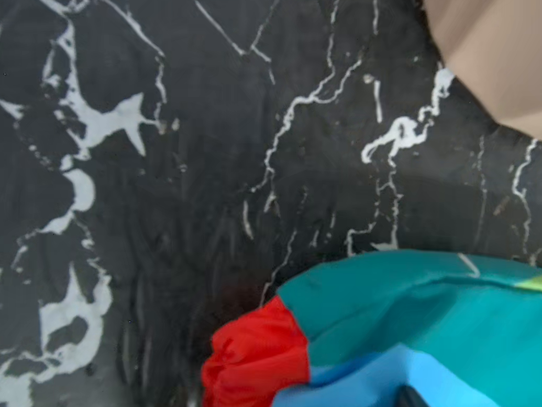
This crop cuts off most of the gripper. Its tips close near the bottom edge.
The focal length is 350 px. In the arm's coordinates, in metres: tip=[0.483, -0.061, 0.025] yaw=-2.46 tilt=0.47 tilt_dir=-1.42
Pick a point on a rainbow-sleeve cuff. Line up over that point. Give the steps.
Rainbow-sleeve cuff: at (243, 390)
Spot straight below the gripper: (286, 382)
Offset right in the image ≈ -0.015 m
Offset up in the image ≈ 0.012 m, after correcting for the viewing angle (in raw pixels, the point is below the landing spot)
Image right, in the arm's axes = (cos(yaw), sin(yaw)) = (cos(-2.46), sin(-2.46)) = (-0.777, -0.630)
Image up, in the arm's axes = (-sin(yaw), cos(yaw)) = (0.630, -0.777)
Move = offset right × image right + offset up × image up = -0.015 × (-0.777, -0.630) + 0.012 × (0.630, -0.777) = (0.019, 0.000) m
New position = tip + move = (0.483, -0.061) + (0.019, 0.000) = (0.502, -0.061) m
Length of the move = √(0.019² + 0.000²) = 0.019 m
Lined up before the move (within 0.02 m)? 0.019 < 0.02, so yes
